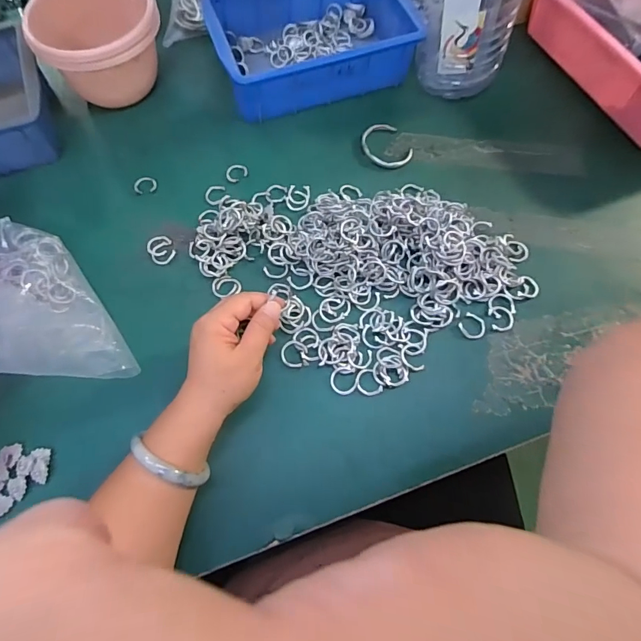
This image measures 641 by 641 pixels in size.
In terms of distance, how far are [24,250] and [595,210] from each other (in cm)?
62.5

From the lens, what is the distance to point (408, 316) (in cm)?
42.9

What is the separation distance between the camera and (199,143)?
0.500 metres

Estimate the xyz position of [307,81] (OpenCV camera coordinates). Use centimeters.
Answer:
(-1.7, -28.8, 48.9)

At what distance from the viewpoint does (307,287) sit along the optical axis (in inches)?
17.11

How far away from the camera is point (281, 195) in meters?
0.477

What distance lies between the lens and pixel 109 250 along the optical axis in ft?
1.408

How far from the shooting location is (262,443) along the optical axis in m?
0.378

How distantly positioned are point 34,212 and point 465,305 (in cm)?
48.5

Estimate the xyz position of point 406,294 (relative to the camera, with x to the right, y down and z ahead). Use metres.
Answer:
(0.086, -0.028, 0.439)

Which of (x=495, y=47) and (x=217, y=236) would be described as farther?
(x=495, y=47)

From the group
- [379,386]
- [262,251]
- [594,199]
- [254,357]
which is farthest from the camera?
[594,199]

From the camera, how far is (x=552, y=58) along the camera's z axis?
0.567 m

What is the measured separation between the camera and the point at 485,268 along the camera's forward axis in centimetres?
44.7

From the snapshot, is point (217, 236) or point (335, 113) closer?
point (217, 236)

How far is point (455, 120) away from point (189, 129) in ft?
1.145

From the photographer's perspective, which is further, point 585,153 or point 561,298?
point 585,153

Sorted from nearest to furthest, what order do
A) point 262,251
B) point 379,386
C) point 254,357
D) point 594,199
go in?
point 254,357
point 379,386
point 262,251
point 594,199

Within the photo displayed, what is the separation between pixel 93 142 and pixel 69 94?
0.086 metres

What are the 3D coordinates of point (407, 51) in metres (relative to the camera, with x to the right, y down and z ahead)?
(0.103, -0.328, 0.505)

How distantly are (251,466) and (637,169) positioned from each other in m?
0.544

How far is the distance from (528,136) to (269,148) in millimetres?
335

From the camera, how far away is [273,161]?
49.6 cm
